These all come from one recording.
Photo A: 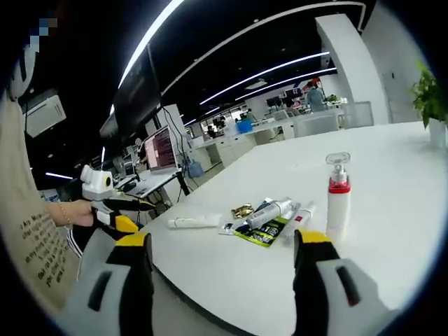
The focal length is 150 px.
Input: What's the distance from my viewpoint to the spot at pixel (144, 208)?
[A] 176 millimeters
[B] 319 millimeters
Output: [B]
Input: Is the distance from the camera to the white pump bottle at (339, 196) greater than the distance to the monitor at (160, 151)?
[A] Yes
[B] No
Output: [B]
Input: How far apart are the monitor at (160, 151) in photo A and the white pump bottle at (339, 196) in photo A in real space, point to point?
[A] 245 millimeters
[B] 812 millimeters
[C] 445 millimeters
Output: [B]
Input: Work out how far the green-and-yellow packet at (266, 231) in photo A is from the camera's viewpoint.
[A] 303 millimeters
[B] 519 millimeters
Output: [A]
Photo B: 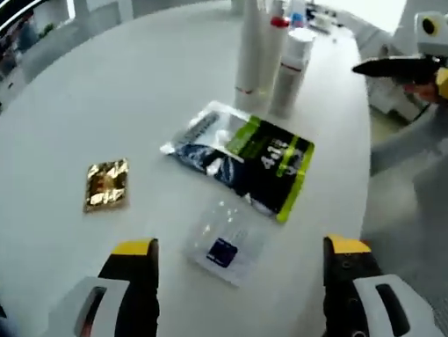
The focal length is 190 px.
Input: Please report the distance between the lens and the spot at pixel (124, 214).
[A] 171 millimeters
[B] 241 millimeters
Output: [A]
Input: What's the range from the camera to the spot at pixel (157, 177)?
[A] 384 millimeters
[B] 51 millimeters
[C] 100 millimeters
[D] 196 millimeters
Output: [D]
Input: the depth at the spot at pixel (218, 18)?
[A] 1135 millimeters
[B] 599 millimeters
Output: [B]
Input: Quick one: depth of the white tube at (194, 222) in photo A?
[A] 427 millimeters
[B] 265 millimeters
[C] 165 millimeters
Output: [A]
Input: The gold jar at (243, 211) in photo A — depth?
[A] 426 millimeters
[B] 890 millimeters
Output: [A]
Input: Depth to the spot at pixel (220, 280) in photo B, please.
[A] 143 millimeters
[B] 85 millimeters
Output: [A]
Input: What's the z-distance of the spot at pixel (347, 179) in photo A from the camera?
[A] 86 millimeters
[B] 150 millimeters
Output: [B]
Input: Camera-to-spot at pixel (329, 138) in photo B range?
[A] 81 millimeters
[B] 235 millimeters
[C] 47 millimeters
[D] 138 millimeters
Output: [B]
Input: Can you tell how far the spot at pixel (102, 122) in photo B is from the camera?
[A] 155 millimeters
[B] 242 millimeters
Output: [B]
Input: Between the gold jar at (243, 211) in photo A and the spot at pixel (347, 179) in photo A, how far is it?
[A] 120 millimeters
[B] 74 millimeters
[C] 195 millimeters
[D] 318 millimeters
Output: [D]
